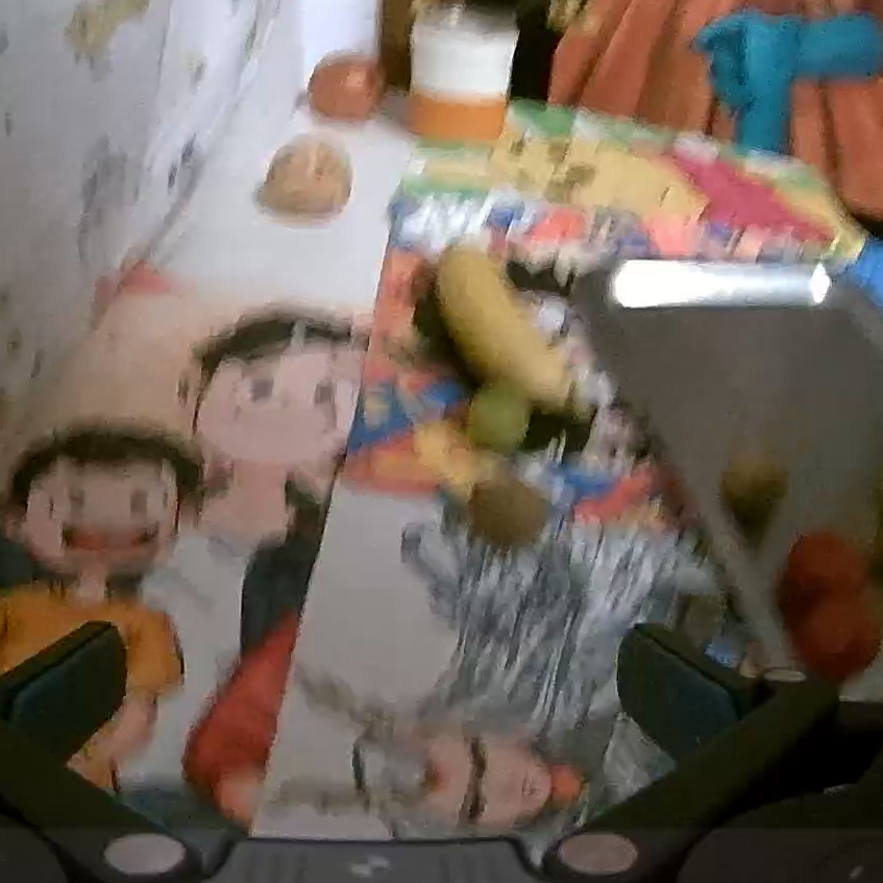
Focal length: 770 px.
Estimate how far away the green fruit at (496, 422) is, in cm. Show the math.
Actual span ≈ 2.6 cm
Endpoints: (490, 450), (506, 386)
Apparent span = sqrt((506 - 490)^2 + (450 - 386)^2) = 66 px
Distance from the camera = focal length * actual span / apparent span = 770 * 2.6 / 66 = 30.3 cm
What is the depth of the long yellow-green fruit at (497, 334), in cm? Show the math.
Actual span ≈ 3.4 cm
Endpoints: (464, 357), (528, 315)
Apparent span = sqrt((528 - 464)^2 + (357 - 315)^2) = 77 px
Distance from the camera = focal length * actual span / apparent span = 770 * 3.4 / 77 = 34.0 cm
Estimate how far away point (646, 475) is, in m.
0.302
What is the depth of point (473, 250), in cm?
37.9
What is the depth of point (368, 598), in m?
0.245
